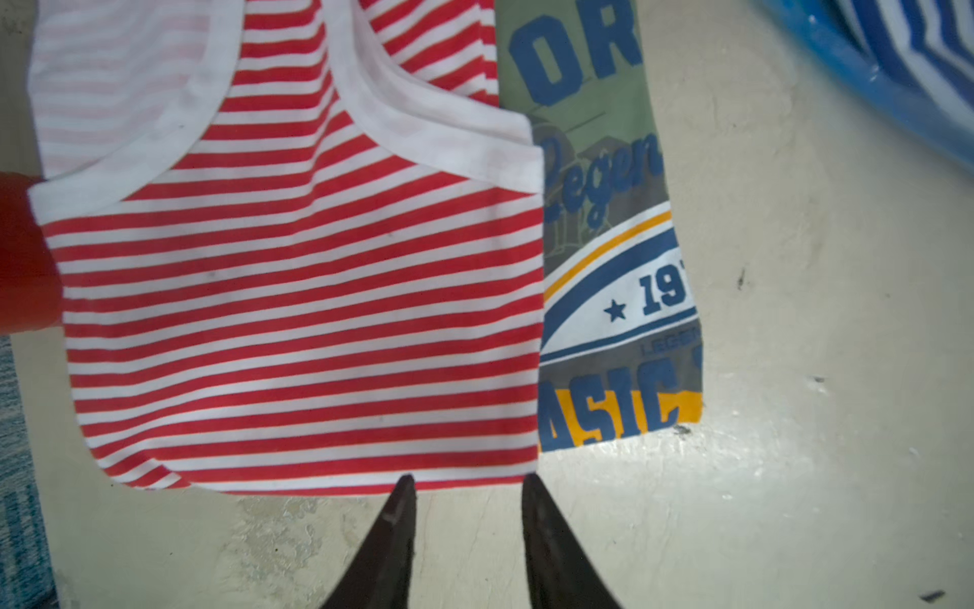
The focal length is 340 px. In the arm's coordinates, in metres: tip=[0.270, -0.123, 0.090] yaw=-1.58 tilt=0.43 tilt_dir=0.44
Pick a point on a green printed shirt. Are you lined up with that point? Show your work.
Green printed shirt: pixel (595, 175)
Going straight down, the gripper lands at: (490, 425)
Offset right in the picture ≈ 0.038 m
Offset up in the picture ≈ 0.088 m
Picture right, in the arm's axes = (cos(yaw), sin(yaw)) = (cos(-1.58), sin(-1.58)) = (-0.009, -1.000)
Picture up, in the arm's axes = (-sin(yaw), cos(yaw)) = (1.000, -0.009)
Move = offset right × picture right + offset up × picture up = 0.038 × (-0.009, -1.000) + 0.088 × (1.000, -0.009) = (0.088, -0.039) m
New position = tip + move = (0.270, -0.123) + (0.088, -0.039) = (0.358, -0.162) m
Distance to move = √(0.088² + (-0.039)²) = 0.096 m
Lined up (within 0.02 m)? 0.096 ≥ 0.02, so no
